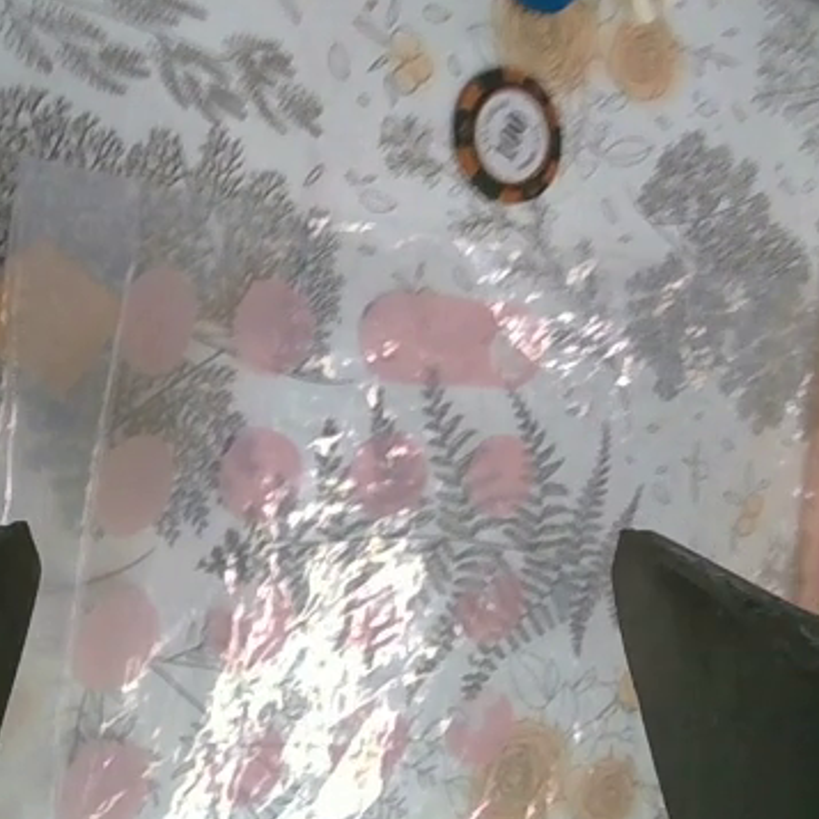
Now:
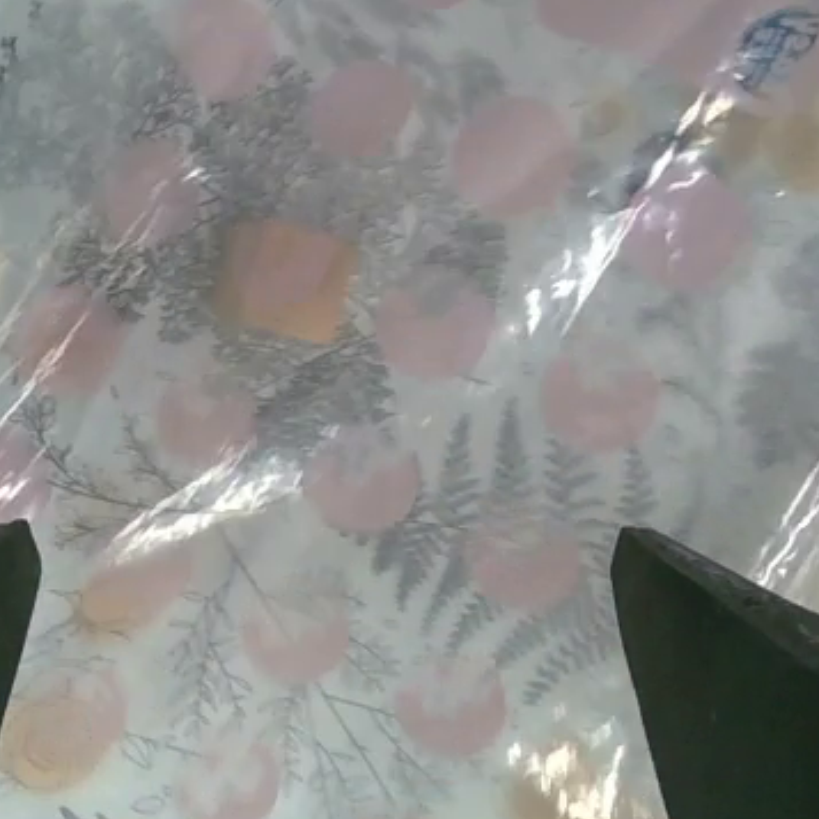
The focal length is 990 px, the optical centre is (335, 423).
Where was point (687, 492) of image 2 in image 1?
[592, 442]
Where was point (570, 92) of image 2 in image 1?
[366, 54]
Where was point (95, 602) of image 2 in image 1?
out of view
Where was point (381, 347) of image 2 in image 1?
[218, 372]
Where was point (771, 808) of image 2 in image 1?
on the gripper
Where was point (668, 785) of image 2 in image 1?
on the gripper
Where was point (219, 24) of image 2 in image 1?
out of view
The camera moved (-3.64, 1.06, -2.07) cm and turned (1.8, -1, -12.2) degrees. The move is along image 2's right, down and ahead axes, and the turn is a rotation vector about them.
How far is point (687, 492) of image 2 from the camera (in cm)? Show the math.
In image 1: (592, 442)
Lens distortion: small
Corrected for the turn = (592, 442) rotated by (-1.8, 1, 12.2) degrees = (598, 529)
Shift in x = 598 - 687 = -89 px
Pixels from centre = 598 - 335 = 263 px
Depth = (focal length * move right - pixels from centre * move ahead) / shift = (990 * (-3.64) - 263 * (-2.07)) / (-89) = (-3603.6 - (-544.41)) / (-89) = -3059.19 / (-89) = 34.4 cm
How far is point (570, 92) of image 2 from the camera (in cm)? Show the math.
In image 1: (366, 54)
Lens distortion: small
Corrected for the turn = (366, 54) rotated by (-1.8, 1, 12.2) degrees = (456, 105)
Shift in x = 456 - 570 = -114 px
Pixels from centre = 456 - 335 = 121 px
Depth = (focal length * move right - pixels from centre * move ahead) / shift = (990 * (-3.64) - 121 * (-2.07)) / (-114) = (-3603.6 - (-250.47)) / (-114) = -3353.13 / (-114) = 29.4 cm
